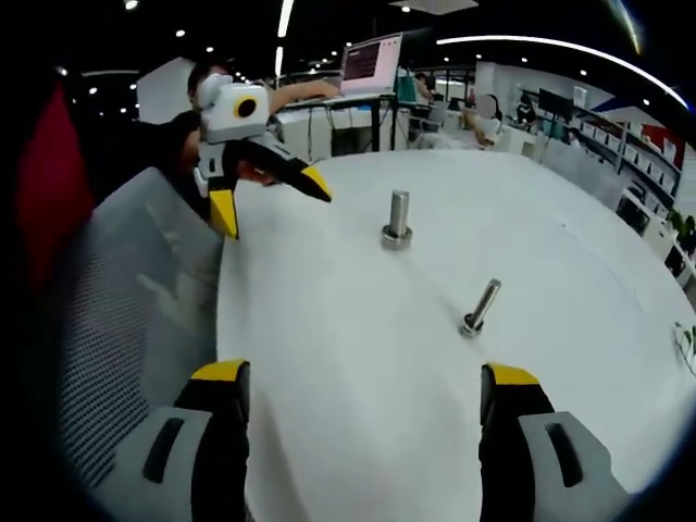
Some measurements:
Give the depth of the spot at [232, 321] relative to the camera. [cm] Measured from the camera, the spot at [232, 321] is 19.9 centimetres away.
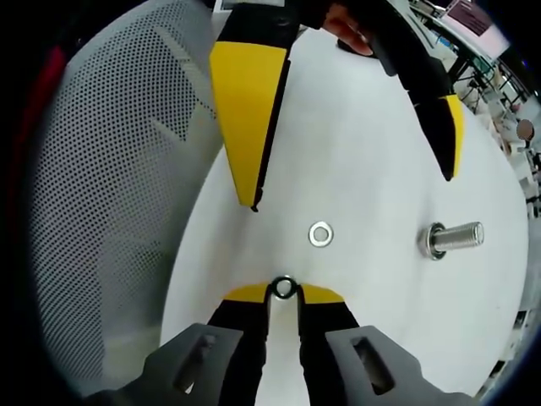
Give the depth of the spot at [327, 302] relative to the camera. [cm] Measured from the camera, the spot at [327, 302] is 8.0 centimetres away.
